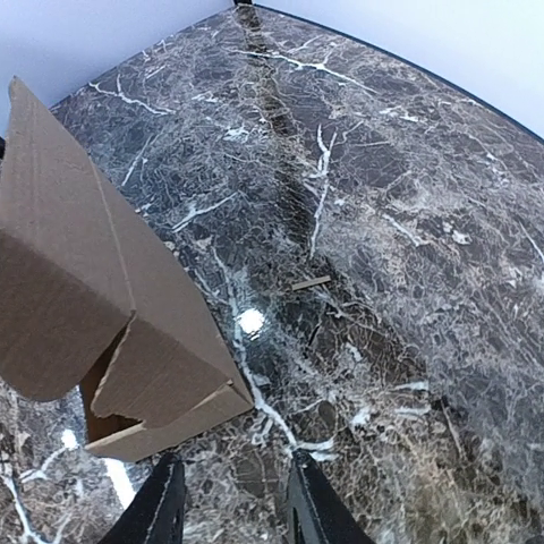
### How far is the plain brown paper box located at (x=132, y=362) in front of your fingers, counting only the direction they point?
0.067 meters.

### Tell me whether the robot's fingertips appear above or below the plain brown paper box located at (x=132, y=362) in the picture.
Below.

